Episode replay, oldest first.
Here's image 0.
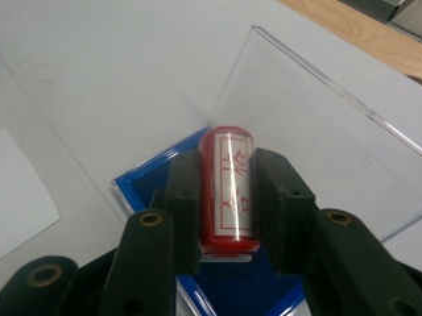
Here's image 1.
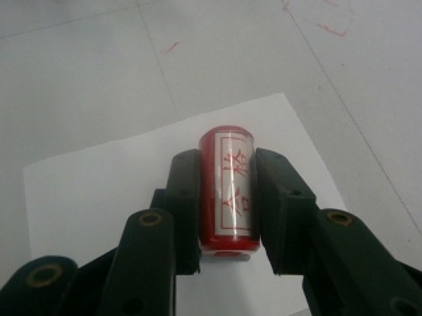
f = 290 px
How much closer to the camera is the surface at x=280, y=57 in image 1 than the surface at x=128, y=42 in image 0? 12.7 centimetres
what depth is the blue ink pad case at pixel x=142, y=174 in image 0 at 20.3 centimetres
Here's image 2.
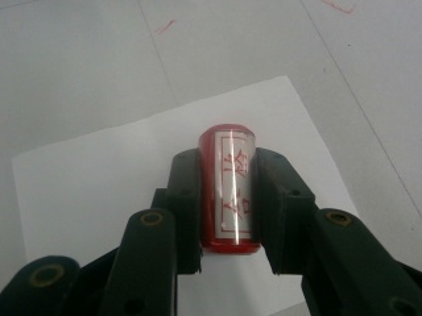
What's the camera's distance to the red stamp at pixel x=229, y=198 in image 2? 8.8 centimetres
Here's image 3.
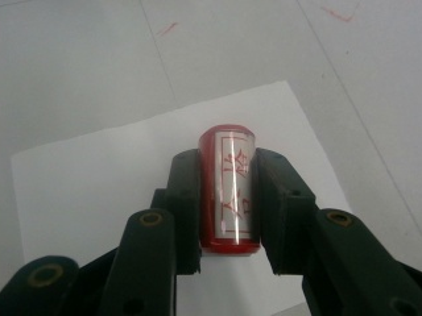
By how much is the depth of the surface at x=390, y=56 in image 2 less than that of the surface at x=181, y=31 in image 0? 15.1 centimetres
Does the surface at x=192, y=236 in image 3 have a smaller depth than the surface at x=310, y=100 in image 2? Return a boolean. true
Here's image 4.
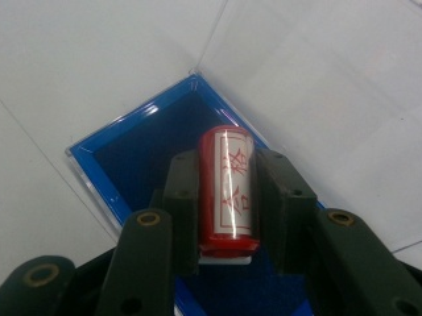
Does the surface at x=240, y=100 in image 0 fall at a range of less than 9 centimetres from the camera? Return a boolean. false
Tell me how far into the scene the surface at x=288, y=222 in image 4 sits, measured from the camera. 7.3 centimetres
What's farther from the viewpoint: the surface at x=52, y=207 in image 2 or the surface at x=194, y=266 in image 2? the surface at x=52, y=207 in image 2
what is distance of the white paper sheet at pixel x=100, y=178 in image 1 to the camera 14.1 centimetres
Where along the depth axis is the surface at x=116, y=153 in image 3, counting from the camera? 13.7 centimetres
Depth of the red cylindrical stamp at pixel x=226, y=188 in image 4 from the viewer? 8.8 centimetres
